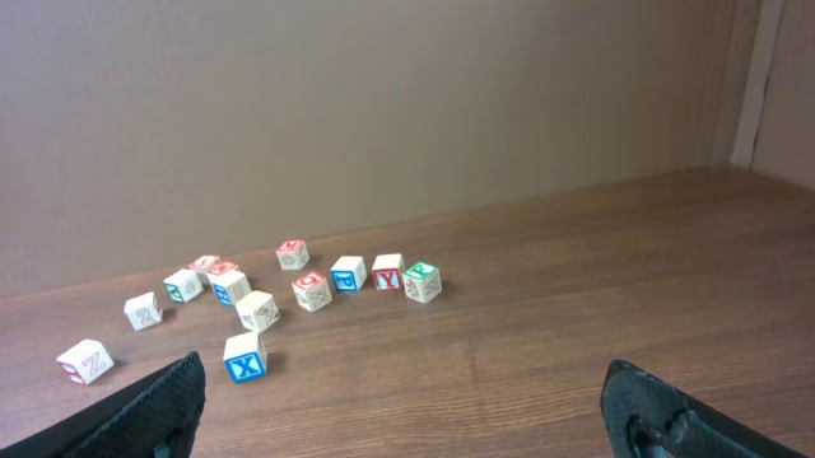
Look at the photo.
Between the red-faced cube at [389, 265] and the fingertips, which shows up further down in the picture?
the fingertips
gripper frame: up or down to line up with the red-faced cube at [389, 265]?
down
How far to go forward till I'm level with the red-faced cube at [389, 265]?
33.2 centimeters
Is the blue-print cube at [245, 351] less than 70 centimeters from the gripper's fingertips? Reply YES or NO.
YES
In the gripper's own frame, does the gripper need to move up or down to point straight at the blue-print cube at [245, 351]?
down
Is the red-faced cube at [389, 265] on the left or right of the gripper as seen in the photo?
left
